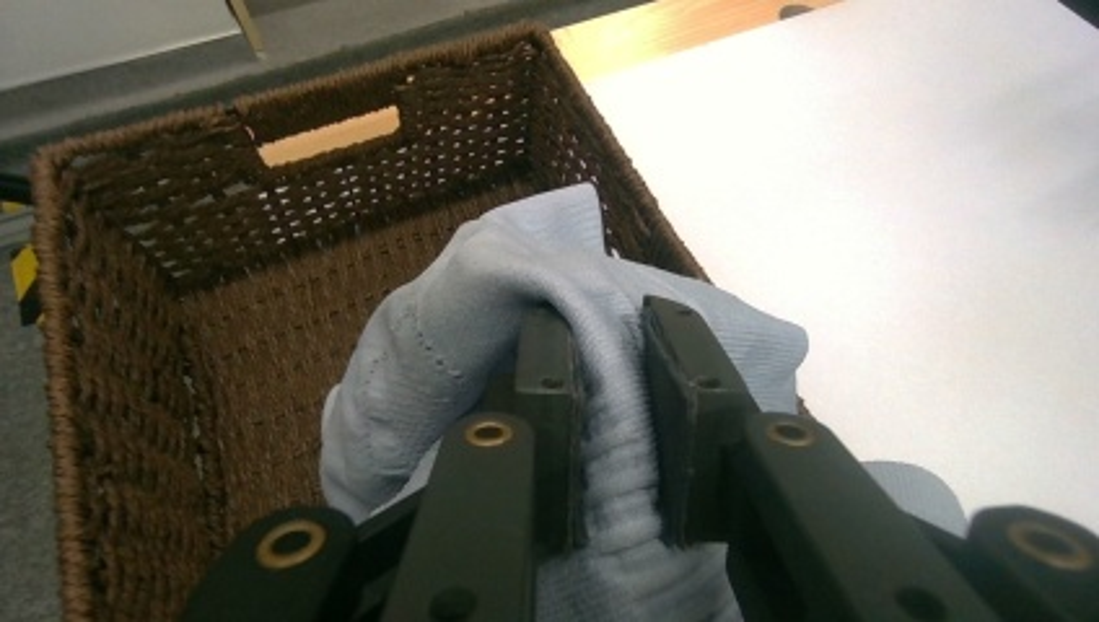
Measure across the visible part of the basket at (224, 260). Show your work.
Actual size ≈ 27.6 cm
Edges: (53, 419), (575, 81)
Apparent size = √((575 − 53)² + (419 − 81)²) = 622 px
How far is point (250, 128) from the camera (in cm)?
29.0
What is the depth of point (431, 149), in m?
0.362
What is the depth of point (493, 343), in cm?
11.2
